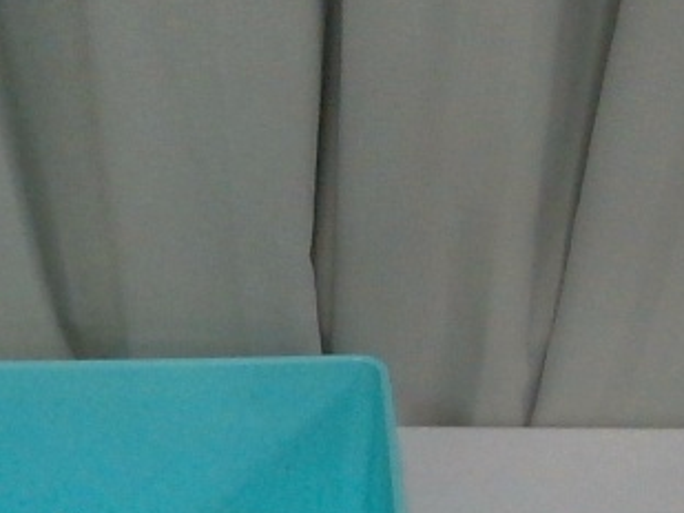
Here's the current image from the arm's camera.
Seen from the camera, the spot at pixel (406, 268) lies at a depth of 47.6 centimetres.
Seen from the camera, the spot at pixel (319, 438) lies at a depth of 42.1 centimetres.
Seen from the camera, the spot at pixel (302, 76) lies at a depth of 41.1 centimetres.
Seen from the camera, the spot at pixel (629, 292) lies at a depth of 47.6 centimetres.
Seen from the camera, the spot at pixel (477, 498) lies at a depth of 47.5 centimetres.
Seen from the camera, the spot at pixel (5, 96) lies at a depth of 42.5 centimetres.
